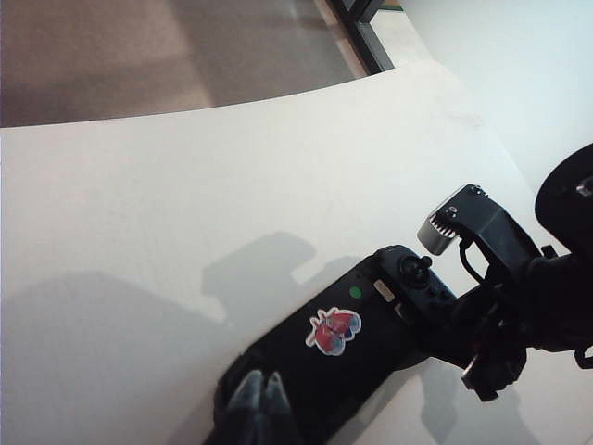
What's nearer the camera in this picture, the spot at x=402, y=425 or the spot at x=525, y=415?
spot at x=402, y=425
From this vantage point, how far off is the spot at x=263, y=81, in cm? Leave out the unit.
150.8
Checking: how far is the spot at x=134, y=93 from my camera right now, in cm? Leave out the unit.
126.8
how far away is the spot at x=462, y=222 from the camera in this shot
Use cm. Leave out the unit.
29.5
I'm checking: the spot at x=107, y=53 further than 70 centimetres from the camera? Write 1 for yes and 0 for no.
1
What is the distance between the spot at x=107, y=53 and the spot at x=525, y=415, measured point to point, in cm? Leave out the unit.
138.8
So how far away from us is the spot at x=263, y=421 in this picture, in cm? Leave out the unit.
8.8
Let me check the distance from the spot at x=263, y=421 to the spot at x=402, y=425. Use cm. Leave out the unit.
30.1
